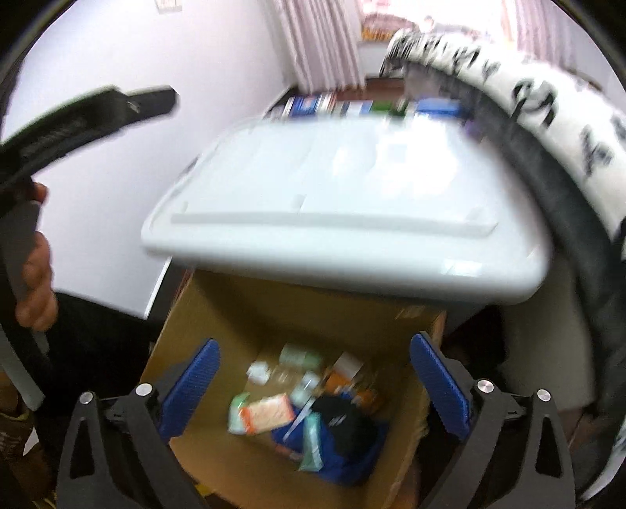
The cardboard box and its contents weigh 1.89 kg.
closest to cam between the surface at x=168, y=143 and the surface at x=492, y=169?
The surface at x=492, y=169.
Could you estimate how far the trash @ x=309, y=411 is from the camera? (in centimetres)
43.2 cm.
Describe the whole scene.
An open cardboard box holding a jumble of wrappers, small containers and dark and blue fabric sits on the floor between the two blue-padded fingers of a gripper. Behind it is a large white plastic lid, with a bed under a black-and-white printed cover to the right. A hand shows at the left edge, and light curtains hang by a bright window at the back.
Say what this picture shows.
A gripper with blue-padded fingers is held over an open cardboard box with assorted small items inside, beside a bed and a white plastic lid.
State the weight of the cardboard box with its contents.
1.89 kg
Which is nearer to the camera, would you say: the surface at x=444, y=401 or the surface at x=333, y=253?
The surface at x=444, y=401.
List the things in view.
In view are a gripper, a cardboard box of small items, a white plastic lid, a bed with a printed cover, a row of what look like books, curtains and part of a hand.
